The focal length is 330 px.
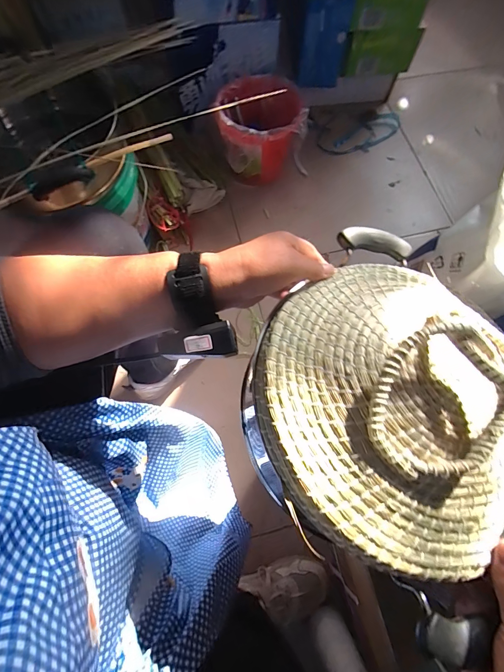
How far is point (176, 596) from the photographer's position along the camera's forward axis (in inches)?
14.66

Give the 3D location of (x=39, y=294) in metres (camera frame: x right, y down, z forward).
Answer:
(-0.168, -0.033, 0.261)

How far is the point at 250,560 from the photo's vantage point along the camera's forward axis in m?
0.655

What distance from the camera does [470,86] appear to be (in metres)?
1.202

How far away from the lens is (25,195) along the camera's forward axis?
51.0cm

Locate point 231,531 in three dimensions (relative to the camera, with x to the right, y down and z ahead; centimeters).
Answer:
(-3.1, 29.8, 50.3)

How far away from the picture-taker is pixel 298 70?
36.23 inches

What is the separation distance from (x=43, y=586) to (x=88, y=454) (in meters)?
0.233

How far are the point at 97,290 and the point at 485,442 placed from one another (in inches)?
12.40

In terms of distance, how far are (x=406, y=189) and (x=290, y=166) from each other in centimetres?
35.1

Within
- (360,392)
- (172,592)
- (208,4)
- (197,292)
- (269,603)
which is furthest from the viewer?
(208,4)

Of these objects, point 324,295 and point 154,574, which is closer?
point 324,295

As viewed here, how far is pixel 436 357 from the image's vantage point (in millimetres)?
268

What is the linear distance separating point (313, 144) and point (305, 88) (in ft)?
0.476

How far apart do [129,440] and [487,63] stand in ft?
5.258

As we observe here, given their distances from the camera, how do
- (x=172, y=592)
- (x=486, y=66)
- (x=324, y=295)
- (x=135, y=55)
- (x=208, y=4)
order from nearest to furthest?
(x=324, y=295), (x=172, y=592), (x=135, y=55), (x=208, y=4), (x=486, y=66)

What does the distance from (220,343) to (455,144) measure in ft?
4.103

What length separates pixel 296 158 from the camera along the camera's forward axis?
3.199 ft

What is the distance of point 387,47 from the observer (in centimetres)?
92.8

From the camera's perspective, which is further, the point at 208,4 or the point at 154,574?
the point at 208,4

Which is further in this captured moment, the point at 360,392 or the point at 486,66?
the point at 486,66

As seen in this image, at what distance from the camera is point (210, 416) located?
752mm

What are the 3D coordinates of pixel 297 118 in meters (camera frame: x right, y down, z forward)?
(0.109, -0.519, 0.788)
